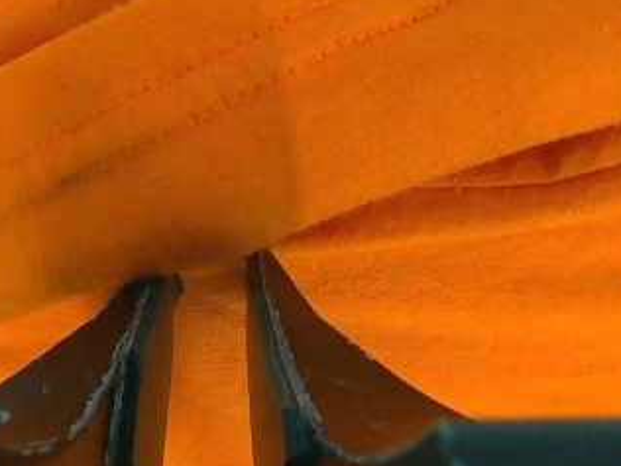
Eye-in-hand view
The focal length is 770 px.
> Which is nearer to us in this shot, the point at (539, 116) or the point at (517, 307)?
The point at (539, 116).
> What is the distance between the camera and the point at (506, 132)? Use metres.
0.124 m.
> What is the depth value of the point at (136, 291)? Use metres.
0.122 m.
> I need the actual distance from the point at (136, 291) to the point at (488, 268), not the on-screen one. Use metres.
0.068 m.
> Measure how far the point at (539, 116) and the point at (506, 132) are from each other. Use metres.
0.006 m.
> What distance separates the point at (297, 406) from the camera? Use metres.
0.085 m.
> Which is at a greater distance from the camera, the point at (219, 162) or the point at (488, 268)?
The point at (488, 268).
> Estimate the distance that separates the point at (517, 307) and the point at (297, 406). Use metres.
0.082 m.
